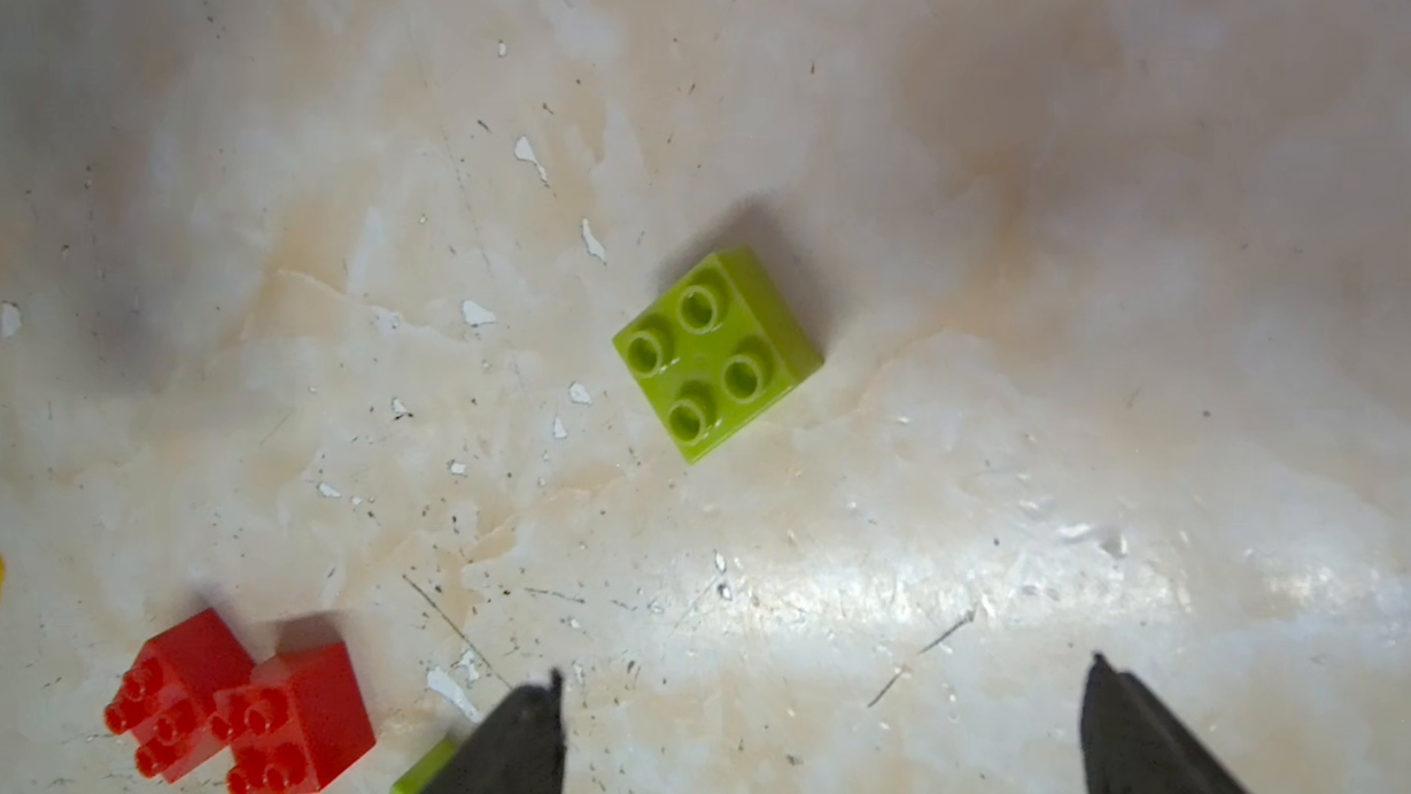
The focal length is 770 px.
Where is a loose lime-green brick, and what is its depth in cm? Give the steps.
Location: (718, 353)
Edge pixels: (669, 289), (762, 412)
Size in the image = sqrt((762 - 669)^2 + (412 - 289)^2) = 154 px
Physical size ≈ 3.1 cm
Depth = focal length * physical size / size in the image = 770 * 3.1 / 154 = 15.5 cm
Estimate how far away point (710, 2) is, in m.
0.17
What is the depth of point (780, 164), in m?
0.17
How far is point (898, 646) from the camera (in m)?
0.18
